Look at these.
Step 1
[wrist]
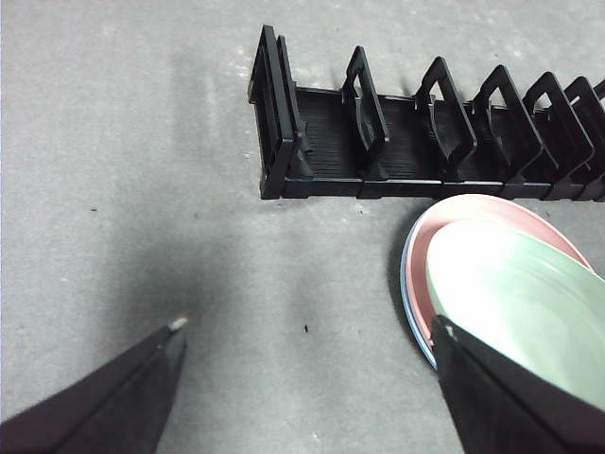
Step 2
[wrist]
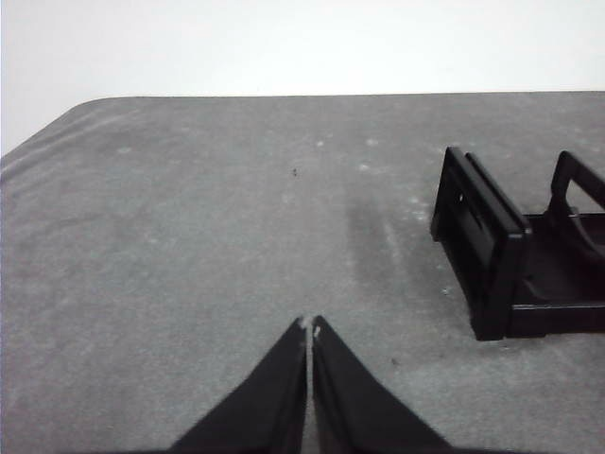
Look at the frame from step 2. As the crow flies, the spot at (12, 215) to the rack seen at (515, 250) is 43cm.
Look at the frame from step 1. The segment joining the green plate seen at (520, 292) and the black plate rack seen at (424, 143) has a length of 17cm.
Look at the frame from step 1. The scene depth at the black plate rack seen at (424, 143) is 44cm.
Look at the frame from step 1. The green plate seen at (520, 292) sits 40cm from the camera.
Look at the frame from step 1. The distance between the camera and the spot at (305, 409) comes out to 30cm.
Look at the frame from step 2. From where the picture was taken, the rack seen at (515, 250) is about 23cm away.
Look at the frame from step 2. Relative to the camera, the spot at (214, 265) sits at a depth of 34cm.
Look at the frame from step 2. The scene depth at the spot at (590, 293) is 30cm.
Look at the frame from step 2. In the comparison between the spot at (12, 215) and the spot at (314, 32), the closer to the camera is the spot at (12, 215).
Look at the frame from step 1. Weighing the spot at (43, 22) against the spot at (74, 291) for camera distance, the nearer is the spot at (74, 291).
